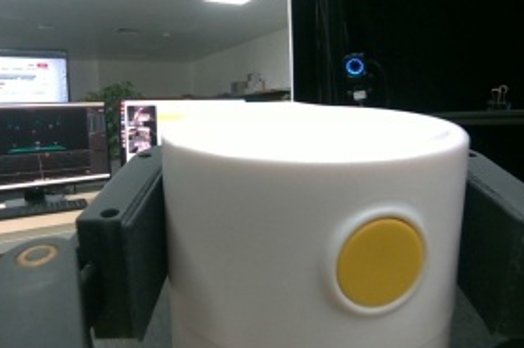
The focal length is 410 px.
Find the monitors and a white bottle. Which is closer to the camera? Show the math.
Monitors: at (25, 144), depth ≈ 158.8 cm
White bottle: at (305, 233), depth ≈ 6.3 cm
Comparison: 6.3 < 158.8
Closer: white bottle
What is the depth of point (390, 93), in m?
1.226
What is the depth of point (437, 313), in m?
0.075
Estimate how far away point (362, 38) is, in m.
1.293
